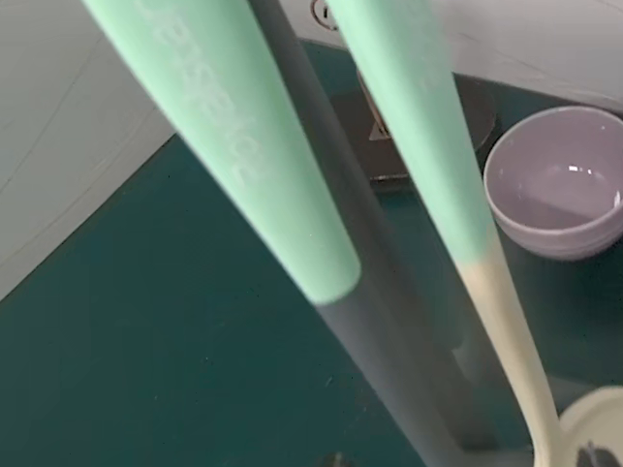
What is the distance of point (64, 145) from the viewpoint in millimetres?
757

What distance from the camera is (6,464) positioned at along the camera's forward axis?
0.591 metres

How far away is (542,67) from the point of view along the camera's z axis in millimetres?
594

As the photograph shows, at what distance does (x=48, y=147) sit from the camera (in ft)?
2.453

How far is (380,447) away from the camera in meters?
0.455

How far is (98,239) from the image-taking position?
731 mm

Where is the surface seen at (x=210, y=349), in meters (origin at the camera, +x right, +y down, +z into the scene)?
(-0.073, 0.081, 0.572)

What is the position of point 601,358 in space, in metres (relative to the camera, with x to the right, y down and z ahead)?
(0.193, 0.078, 0.419)

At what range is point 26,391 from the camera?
0.631 meters

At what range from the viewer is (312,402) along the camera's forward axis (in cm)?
49.9

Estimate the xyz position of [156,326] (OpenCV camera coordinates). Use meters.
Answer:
(-0.123, 0.068, 0.616)

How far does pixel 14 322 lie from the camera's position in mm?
700
